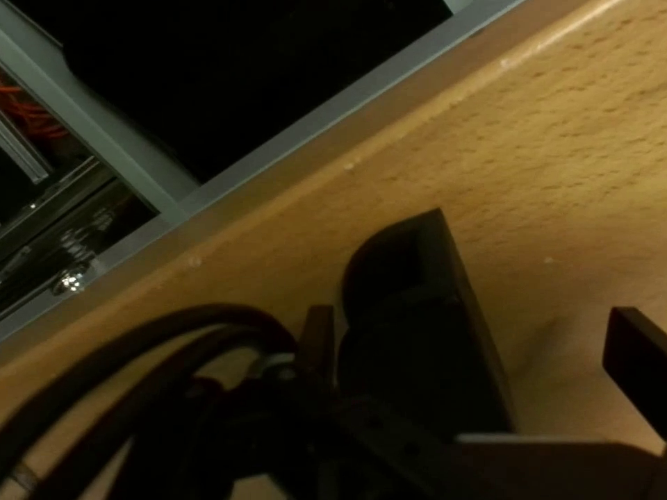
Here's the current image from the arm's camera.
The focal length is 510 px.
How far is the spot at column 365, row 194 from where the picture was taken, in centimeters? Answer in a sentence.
In camera coordinates, the spot at column 365, row 194 has a depth of 15.7 centimeters.
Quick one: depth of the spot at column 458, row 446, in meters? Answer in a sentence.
Relative to the camera, the spot at column 458, row 446 sits at a depth of 0.092 meters.
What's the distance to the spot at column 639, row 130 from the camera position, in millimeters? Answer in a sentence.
From the viewpoint of this photo, the spot at column 639, row 130 is 140 millimeters away.
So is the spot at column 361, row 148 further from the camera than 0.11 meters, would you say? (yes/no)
Yes.
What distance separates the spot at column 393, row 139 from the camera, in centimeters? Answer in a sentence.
The spot at column 393, row 139 lies at roughly 14.7 centimeters from the camera.
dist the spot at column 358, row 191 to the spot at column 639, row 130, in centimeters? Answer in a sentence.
The spot at column 639, row 130 lies at a distance from the spot at column 358, row 191 of about 8.4 centimeters.
